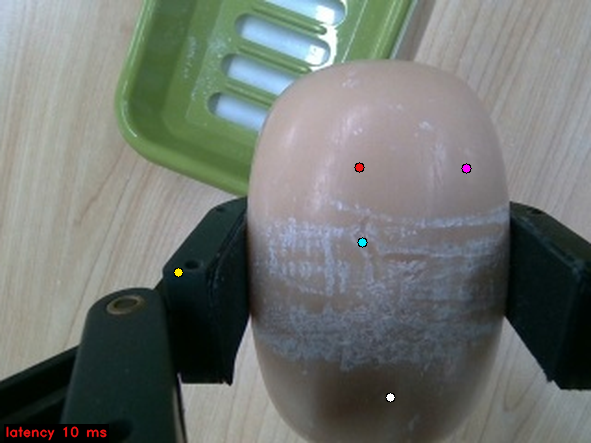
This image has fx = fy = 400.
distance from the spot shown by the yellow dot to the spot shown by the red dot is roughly 33 mm
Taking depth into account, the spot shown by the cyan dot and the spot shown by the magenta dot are 22 mm apart.
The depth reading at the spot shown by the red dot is 65 mm.
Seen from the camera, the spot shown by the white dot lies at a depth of 71 mm.
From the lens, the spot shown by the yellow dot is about 65 mm away.
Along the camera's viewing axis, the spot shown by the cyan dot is 65 mm out.
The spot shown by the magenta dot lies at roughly 66 mm from the camera.
